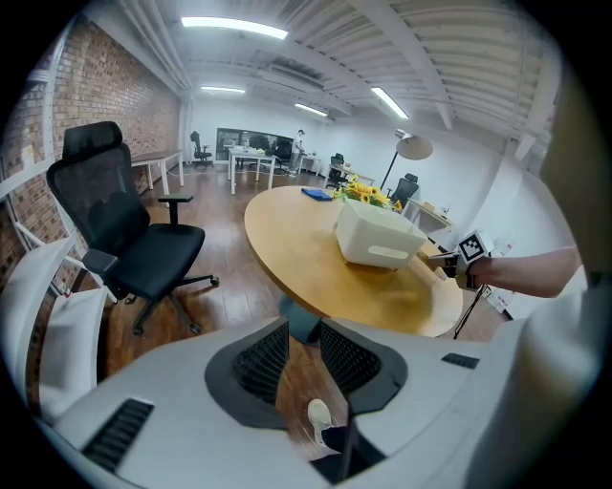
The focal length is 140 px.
(1) What's the range from the camera to the spot at pixel x=332, y=179? In m, please. Digits only.
Solution: 4.08
(2) Let me know the depth of the spot at pixel x=339, y=167. In m, please. Digits only.
Solution: 3.54
(3) Range to the spot at pixel x=328, y=353? In m, please. Digits only.
Solution: 0.09
(4) Depth estimate for the spot at pixel x=184, y=166, please. In m, please. Digits only.
Solution: 3.66
(5) which one is more distant the spot at pixel x=205, y=199 or the spot at pixel x=303, y=231
Solution: spot at pixel x=205, y=199
(6) What's the distance from my viewpoint to the spot at pixel x=185, y=187? In m, please. Digits only.
Solution: 2.33
